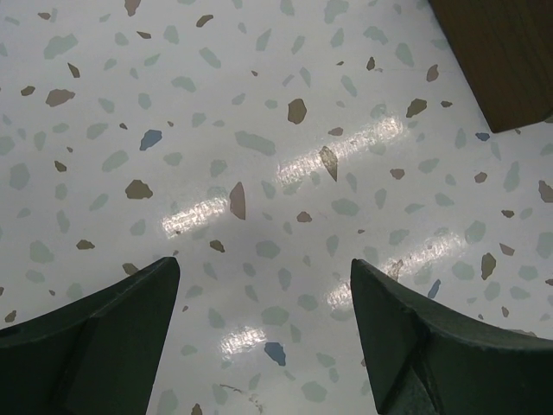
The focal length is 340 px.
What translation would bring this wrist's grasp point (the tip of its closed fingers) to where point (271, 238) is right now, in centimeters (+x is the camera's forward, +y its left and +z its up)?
(10.3, -0.1, 0.4)

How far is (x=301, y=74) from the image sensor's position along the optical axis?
25.1 centimetres

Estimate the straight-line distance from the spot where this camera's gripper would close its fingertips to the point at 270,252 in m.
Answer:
0.103

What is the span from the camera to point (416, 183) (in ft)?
0.839

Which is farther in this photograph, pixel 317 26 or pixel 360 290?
pixel 317 26

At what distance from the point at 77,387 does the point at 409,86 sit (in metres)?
0.266

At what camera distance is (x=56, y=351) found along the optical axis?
66mm

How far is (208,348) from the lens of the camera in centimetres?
25.0

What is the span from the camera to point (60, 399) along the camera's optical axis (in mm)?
67

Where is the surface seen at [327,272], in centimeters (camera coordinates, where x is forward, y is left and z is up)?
(25.3, -3.4, -4.7)

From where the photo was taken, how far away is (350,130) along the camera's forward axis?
25.3cm

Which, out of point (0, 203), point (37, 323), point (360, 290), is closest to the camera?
point (37, 323)

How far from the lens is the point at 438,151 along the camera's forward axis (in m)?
0.256

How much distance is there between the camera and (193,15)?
24.7cm

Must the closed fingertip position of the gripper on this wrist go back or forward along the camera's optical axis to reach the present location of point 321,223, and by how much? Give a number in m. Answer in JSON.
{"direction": "forward", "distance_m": 0.104}

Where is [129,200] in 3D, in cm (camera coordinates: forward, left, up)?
(24.6, 11.2, 0.7)

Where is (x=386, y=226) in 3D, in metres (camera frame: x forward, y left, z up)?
(0.255, -0.079, -0.012)

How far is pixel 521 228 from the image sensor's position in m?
0.260

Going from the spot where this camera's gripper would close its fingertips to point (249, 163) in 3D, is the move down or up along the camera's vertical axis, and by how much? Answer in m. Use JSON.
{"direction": "up", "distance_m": 0.059}

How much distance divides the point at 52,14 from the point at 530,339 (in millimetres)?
325

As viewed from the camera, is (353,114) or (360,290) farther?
(353,114)

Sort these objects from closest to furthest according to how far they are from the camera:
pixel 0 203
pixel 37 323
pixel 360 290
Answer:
pixel 37 323 → pixel 360 290 → pixel 0 203

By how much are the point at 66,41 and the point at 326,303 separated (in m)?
0.271

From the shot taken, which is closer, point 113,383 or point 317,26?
point 113,383

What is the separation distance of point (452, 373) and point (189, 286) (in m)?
0.213

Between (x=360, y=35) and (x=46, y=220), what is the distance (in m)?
0.270

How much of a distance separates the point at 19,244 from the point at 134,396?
0.205 m
